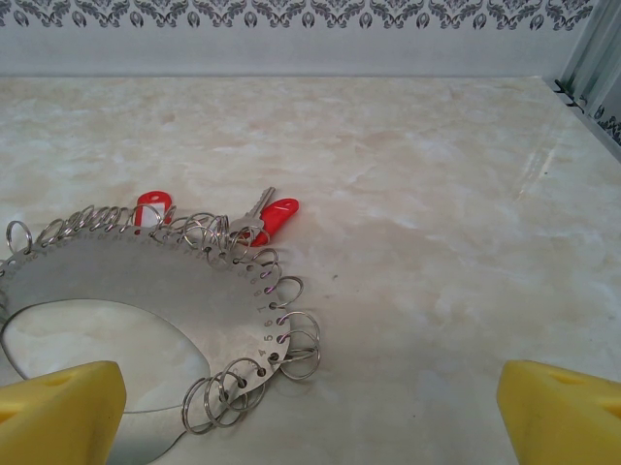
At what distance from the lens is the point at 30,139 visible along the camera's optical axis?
314mm

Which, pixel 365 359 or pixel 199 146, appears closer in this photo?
pixel 365 359

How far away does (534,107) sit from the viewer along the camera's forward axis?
1.173 ft

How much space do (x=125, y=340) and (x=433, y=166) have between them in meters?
0.24

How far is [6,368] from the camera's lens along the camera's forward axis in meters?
0.18

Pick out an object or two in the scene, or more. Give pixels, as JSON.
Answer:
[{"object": "keyring", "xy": [116, 276]}]

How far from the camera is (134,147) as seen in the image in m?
0.31

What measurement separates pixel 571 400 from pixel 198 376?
0.503 feet

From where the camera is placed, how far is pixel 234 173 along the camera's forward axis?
0.933ft

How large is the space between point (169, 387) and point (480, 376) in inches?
5.76

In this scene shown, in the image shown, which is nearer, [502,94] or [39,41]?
[502,94]

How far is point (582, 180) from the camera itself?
0.924ft

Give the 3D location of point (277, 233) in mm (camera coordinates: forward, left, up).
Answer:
(243, 21, 2)

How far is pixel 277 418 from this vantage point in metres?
0.17

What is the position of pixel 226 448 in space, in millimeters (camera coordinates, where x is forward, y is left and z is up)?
(158, 35, -89)

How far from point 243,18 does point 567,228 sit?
356 mm

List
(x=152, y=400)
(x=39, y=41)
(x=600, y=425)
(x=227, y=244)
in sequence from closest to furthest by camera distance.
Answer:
(x=600, y=425)
(x=152, y=400)
(x=227, y=244)
(x=39, y=41)

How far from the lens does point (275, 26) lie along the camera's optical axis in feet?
1.31
